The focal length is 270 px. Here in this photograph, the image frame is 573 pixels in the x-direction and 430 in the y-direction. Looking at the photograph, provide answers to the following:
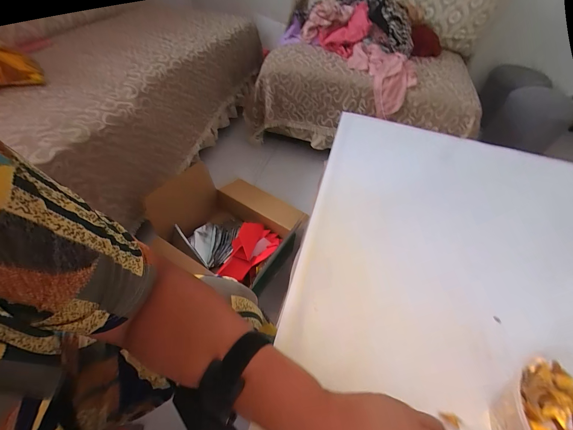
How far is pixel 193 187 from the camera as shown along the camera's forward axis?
0.95 metres

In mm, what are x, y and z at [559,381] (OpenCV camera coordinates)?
(284, 173, 277)

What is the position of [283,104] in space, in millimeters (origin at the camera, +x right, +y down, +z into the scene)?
(-14, -491, 1185)

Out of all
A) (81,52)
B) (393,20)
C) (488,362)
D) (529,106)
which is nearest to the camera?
(488,362)

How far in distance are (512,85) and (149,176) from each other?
70.74 inches

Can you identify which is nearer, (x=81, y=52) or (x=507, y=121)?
(x=81, y=52)

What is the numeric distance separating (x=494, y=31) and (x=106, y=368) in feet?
5.69

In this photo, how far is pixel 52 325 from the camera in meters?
0.22

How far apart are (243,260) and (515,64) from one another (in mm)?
1611

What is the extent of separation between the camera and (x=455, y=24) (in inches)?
44.19

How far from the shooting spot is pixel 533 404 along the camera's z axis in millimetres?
276

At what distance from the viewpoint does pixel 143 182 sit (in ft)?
2.65

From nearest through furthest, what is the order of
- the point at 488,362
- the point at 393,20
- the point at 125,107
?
the point at 488,362 < the point at 125,107 < the point at 393,20

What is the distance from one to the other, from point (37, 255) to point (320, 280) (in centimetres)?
33.4

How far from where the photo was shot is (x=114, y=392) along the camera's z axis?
0.33 metres

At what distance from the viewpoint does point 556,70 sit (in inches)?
50.16

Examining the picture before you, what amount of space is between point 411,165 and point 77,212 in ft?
2.16

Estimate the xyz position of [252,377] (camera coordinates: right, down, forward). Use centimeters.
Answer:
(-2.9, 14.3, 23.4)

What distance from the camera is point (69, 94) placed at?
2.359 ft

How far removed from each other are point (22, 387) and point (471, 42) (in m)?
1.71

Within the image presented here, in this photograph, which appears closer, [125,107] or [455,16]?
[125,107]

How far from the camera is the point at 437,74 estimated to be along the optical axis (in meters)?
1.04

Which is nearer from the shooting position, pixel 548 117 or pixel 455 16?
pixel 455 16
